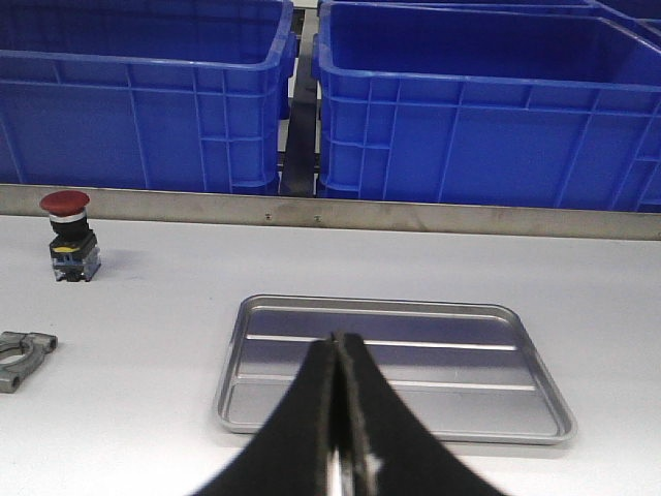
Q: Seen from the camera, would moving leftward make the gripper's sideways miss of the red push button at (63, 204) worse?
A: no
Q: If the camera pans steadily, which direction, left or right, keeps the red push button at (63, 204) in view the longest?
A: left
